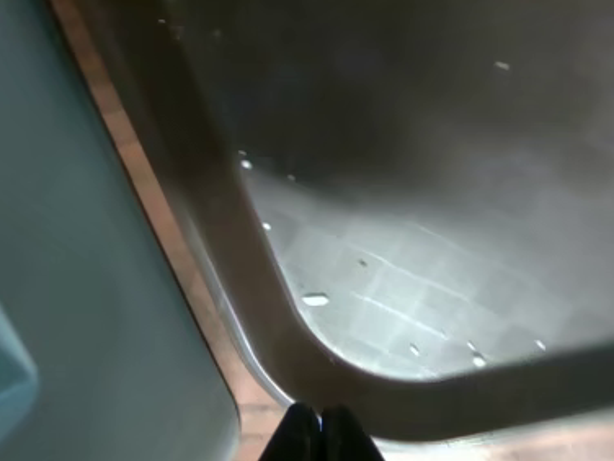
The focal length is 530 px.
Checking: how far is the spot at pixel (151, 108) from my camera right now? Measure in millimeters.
Roughly 136 mm from the viewpoint.
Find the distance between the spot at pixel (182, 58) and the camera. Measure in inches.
Looks like 5.1 in.
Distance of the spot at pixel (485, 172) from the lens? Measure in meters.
Close to 0.130 m.
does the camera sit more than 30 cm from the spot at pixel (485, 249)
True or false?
false
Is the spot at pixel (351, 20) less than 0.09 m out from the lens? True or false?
false
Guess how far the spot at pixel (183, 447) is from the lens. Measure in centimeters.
Estimated at 13.7 cm.
